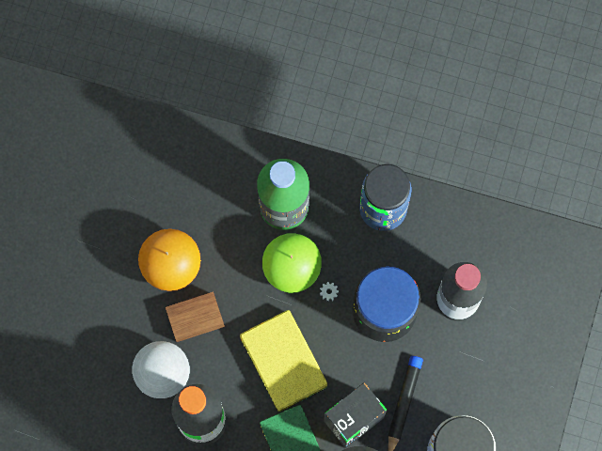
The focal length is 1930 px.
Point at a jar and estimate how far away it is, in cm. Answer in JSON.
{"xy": [386, 303], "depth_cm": 236.1}
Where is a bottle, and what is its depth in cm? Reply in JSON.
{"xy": [283, 194], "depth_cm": 234.7}
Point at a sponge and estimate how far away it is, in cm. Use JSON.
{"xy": [283, 361], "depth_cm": 242.8}
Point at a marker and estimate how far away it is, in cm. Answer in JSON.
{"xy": [403, 401], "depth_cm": 242.5}
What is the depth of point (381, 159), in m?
3.166
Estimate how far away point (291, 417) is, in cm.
241.2
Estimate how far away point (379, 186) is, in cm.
236.8
